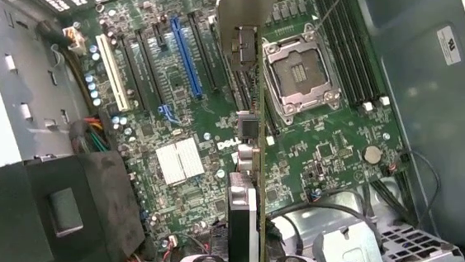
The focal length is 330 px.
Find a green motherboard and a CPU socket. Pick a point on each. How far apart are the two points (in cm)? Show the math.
Green motherboard: at (315, 152), depth ≈ 37.0 cm
CPU socket: at (301, 82), depth ≈ 36.7 cm
Offset across the image ≈ 8.1 cm
Depth offset = 37.0 - 36.7 = 0.3 cm
Total distance = sqrt(offset across the image^2 + depth offset^2) = sqrt(8.1^2 + 0.3^2) = 8.1 cm
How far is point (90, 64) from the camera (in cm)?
36.2
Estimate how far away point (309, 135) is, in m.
0.369
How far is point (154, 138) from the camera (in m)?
0.364
